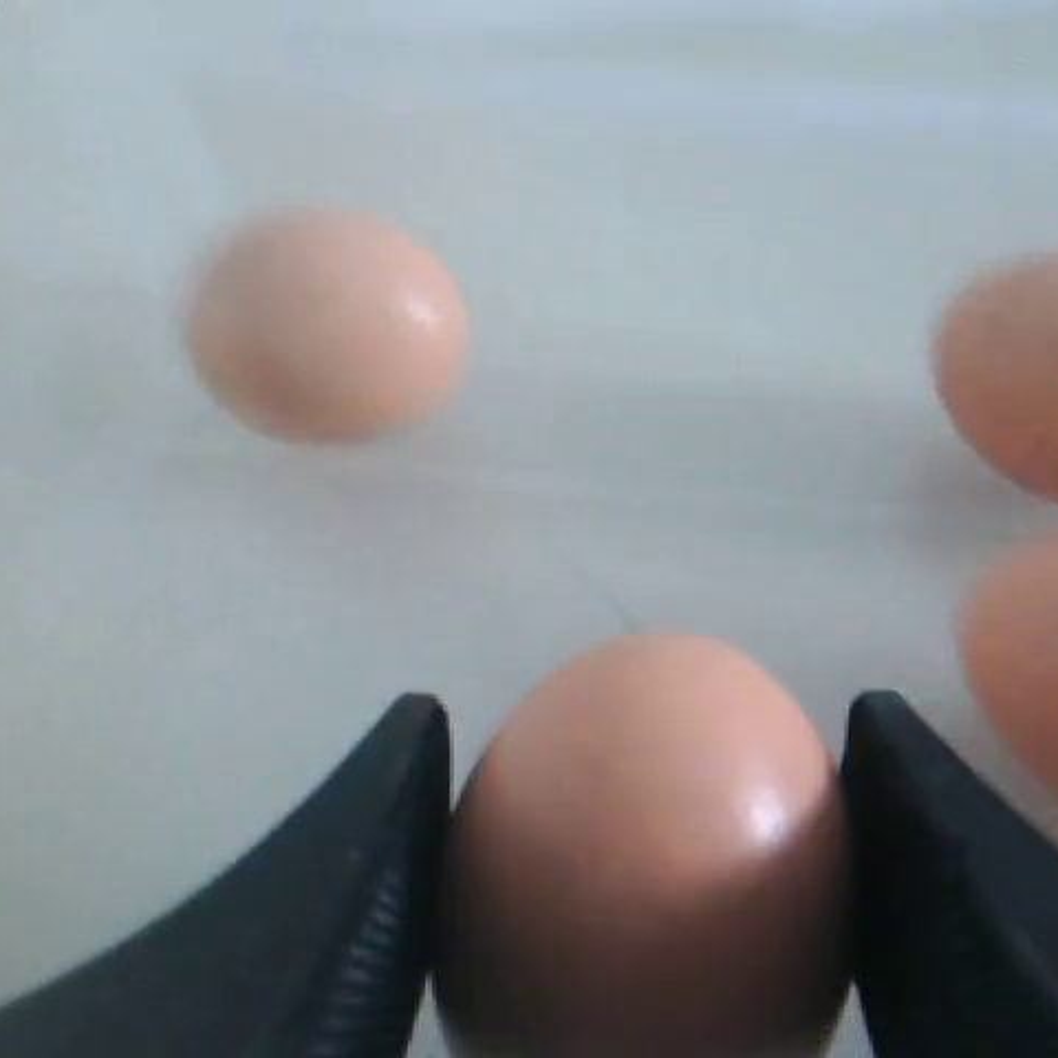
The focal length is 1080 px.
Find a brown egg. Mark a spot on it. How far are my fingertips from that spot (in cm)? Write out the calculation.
Where the fingertips would meet: pixel (649, 771), depth ≈ 12.0 cm
Brown egg: pixel (646, 876), depth ≈ 8.9 cm
Forward = object depth − fingertip depth = 8.9 − 12.0 = -3.1 cm
Right of the fingertips ≈ 0.0 cm
Down from the fingertips ≈ 0.0 cm
Straight-line distance = √(forward² + right² + down²) = √((-3.1)² + 0.0² + 0.0²) = 3.1 cm
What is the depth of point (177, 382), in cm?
30.1
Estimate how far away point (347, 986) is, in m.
0.081
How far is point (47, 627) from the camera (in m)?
0.238
